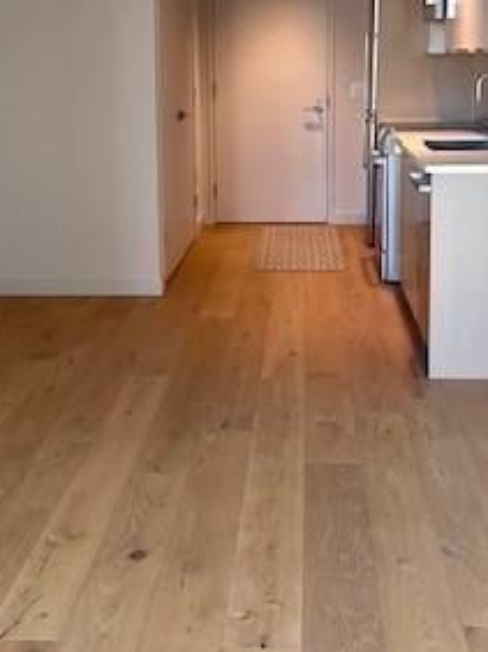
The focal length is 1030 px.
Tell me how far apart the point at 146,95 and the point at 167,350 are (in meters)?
1.68

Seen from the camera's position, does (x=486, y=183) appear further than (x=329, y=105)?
No

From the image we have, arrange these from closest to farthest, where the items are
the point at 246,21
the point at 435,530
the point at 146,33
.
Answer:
1. the point at 435,530
2. the point at 146,33
3. the point at 246,21

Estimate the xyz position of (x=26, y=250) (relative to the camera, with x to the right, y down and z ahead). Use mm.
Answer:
(-1289, -447, 6065)

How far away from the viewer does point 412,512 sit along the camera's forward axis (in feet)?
10.6

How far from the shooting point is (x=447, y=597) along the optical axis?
2733mm

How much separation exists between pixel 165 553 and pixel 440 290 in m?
2.00

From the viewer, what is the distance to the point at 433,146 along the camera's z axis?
5467 mm

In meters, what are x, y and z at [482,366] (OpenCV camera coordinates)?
(1.02, 0.17, 4.51)

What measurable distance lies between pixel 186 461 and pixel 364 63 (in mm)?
5401

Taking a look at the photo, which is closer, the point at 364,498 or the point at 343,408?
the point at 364,498

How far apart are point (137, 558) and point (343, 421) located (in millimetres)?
1279

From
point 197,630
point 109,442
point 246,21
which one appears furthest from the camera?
point 246,21

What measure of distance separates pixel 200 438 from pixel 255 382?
0.69 m

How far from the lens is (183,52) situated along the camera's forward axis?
7.12 m

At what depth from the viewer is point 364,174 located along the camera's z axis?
27.6ft

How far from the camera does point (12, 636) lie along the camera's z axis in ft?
8.37

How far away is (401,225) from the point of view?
19.2 ft

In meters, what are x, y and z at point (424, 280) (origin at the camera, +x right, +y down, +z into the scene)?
(0.82, -0.21, 4.73)

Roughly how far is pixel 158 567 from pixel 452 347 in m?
2.05

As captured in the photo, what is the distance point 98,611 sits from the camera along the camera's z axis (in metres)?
2.67

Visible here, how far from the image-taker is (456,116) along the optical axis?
7135 mm

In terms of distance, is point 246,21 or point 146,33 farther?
point 246,21
